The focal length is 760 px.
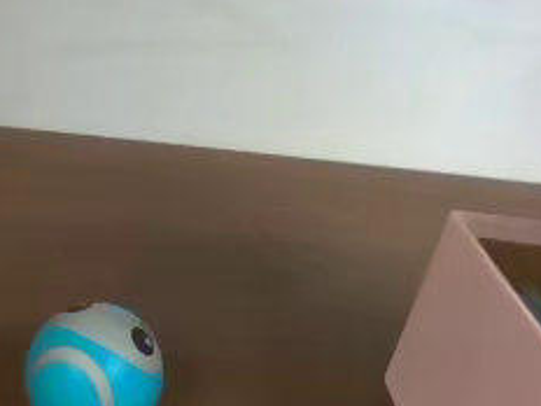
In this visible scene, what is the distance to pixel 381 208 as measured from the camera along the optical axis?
1.960 ft

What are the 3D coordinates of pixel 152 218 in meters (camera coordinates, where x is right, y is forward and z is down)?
(-0.081, 0.509, 0.010)

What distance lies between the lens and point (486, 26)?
0.644 metres

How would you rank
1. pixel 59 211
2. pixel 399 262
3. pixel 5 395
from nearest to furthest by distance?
pixel 5 395, pixel 59 211, pixel 399 262

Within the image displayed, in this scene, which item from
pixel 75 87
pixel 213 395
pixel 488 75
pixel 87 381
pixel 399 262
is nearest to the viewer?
pixel 87 381

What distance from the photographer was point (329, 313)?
454 millimetres

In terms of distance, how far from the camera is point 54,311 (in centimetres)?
39.5

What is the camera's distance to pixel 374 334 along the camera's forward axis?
17.49 inches

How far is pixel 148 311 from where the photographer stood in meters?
0.414

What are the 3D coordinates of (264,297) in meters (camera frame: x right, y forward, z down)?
(-0.005, 0.453, 0.056)

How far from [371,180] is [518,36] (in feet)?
0.532

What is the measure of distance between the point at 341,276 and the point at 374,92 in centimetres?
21.0

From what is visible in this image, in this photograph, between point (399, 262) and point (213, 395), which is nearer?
point (213, 395)

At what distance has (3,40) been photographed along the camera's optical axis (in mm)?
562

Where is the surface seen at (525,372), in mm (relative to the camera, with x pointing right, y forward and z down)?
(91, 290, 62)

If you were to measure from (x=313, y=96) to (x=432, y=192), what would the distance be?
12.5cm

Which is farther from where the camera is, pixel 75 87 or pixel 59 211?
pixel 75 87

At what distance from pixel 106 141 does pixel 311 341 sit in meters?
0.270

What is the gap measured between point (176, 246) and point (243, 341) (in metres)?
0.100

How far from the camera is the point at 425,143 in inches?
26.81

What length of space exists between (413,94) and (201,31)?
18.6cm

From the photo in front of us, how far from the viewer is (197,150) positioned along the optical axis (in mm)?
626

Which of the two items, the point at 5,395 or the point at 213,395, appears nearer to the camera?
the point at 5,395
